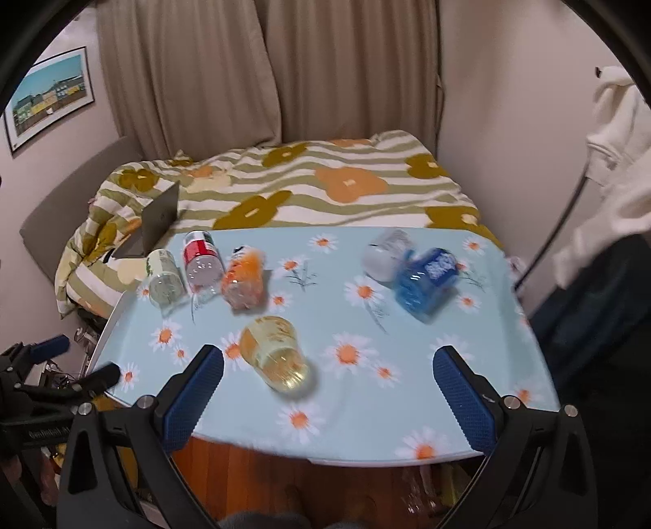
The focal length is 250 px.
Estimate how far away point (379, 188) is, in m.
0.903
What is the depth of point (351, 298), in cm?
36.3
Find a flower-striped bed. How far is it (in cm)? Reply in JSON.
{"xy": [309, 191], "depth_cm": 87.3}
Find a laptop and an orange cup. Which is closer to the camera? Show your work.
Laptop: pixel (157, 228), depth ≈ 80.6 cm
Orange cup: pixel (243, 281), depth ≈ 32.8 cm
Depths: 32.8 < 80.6
Answer: orange cup
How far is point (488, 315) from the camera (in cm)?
31.8
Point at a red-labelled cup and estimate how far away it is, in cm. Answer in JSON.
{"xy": [202, 261], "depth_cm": 36.4}
